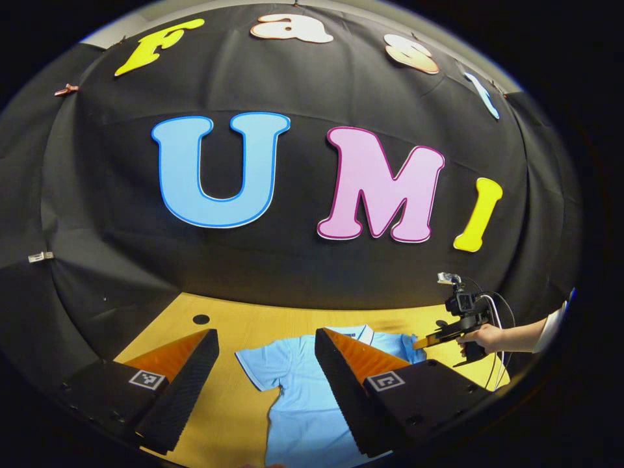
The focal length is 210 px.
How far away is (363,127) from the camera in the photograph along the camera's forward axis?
1.428 ft

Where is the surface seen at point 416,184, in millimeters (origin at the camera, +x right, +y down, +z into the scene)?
(287, -146, 495)

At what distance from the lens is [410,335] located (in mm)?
561

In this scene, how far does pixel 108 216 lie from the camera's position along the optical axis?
41.6cm

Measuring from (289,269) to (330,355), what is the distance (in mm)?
465

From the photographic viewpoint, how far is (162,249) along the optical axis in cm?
50.3

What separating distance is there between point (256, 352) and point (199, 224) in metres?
0.41

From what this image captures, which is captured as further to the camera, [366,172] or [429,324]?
[429,324]

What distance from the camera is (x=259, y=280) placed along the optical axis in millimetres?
590

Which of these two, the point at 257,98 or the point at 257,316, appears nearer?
the point at 257,98

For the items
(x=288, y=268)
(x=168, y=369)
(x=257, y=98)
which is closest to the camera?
(x=168, y=369)

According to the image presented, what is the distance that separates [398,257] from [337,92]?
21.00 inches

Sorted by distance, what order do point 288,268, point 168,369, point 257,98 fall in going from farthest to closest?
point 288,268 → point 257,98 → point 168,369

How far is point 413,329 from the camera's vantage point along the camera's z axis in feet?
1.92

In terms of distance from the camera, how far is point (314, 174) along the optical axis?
1.527ft

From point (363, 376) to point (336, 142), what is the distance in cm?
48.3

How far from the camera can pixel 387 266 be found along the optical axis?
597 millimetres

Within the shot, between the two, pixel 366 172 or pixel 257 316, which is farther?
pixel 257 316

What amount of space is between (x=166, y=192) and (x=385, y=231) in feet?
1.91

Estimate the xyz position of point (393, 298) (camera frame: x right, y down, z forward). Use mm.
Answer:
(300, 251, 674)

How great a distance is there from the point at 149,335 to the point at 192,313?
0.18 metres

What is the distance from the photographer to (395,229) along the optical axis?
53.9cm

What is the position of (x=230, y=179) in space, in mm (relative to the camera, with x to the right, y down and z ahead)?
(-185, -146, 441)
